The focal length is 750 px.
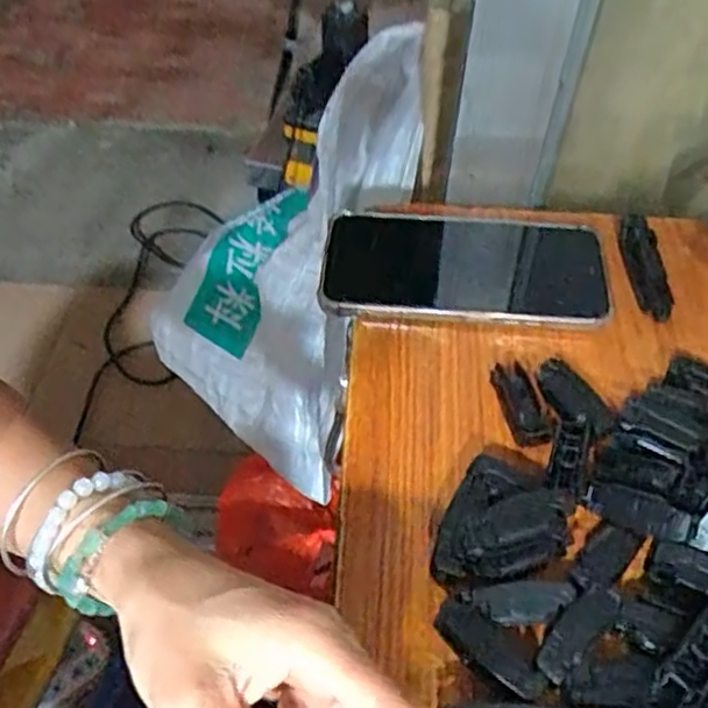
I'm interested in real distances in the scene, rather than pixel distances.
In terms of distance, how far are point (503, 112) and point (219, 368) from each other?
1.577ft

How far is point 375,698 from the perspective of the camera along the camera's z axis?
0.22 m

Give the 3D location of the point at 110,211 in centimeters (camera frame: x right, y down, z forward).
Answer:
(-45.5, -26.6, 139.7)

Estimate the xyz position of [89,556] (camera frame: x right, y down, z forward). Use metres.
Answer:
(-0.101, 0.077, 0.286)

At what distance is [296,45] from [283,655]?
5.505ft

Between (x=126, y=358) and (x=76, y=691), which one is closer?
(x=76, y=691)

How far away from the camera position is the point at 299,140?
118.3cm

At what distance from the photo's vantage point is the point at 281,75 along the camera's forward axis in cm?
165.3

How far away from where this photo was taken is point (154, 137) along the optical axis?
5.110ft

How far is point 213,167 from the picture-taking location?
145.7cm

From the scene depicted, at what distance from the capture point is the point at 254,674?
0.764 ft

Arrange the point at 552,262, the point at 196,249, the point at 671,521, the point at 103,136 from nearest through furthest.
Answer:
the point at 671,521 → the point at 552,262 → the point at 196,249 → the point at 103,136

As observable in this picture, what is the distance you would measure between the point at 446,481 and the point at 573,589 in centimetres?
7.8

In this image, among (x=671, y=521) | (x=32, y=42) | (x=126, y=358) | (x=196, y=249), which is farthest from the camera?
(x=32, y=42)

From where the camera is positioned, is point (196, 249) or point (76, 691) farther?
point (196, 249)

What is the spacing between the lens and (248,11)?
176.7cm

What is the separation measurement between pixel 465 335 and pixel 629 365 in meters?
0.09

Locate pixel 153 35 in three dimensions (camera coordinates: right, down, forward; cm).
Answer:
(-47.8, -75.8, 178.3)

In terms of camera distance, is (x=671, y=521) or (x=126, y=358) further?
(x=126, y=358)

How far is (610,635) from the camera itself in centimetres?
31.1

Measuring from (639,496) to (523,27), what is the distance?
255 mm

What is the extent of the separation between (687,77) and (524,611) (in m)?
0.50

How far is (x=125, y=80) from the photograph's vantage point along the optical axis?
1666 millimetres
